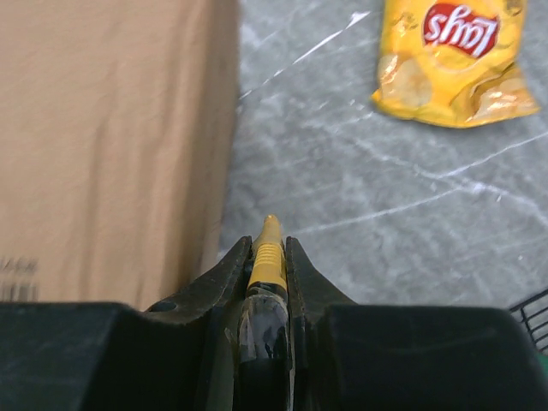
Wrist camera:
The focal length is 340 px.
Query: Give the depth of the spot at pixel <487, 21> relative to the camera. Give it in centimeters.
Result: approximately 34.5 centimeters
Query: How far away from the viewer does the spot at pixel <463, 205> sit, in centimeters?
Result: approximately 38.3 centimeters
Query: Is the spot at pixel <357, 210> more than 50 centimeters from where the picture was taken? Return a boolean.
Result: false
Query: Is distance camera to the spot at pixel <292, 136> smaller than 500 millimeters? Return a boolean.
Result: true
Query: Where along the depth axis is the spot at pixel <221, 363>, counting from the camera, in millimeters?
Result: approximately 69 millimeters
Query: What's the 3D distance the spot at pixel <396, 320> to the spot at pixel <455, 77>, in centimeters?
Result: approximately 39.5 centimeters
